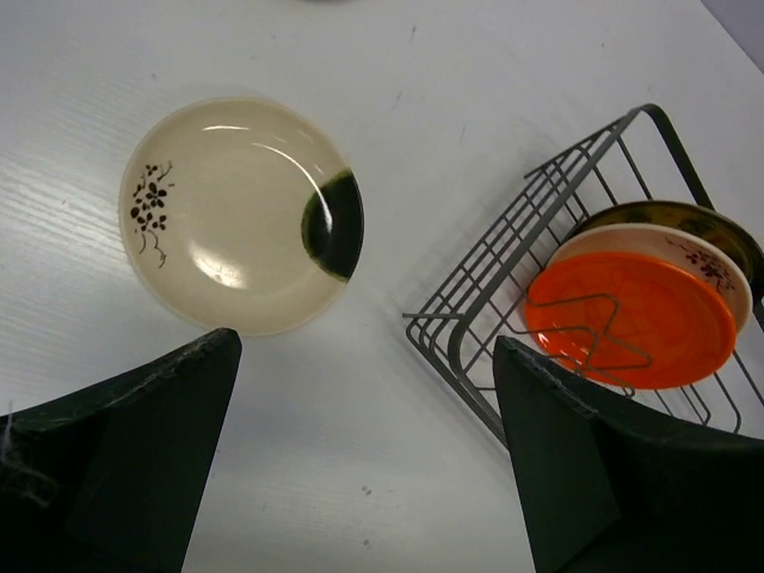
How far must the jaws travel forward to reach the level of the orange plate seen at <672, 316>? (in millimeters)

120

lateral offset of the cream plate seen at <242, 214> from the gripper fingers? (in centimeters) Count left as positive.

9

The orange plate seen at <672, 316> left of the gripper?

No

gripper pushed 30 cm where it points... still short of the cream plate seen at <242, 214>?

No

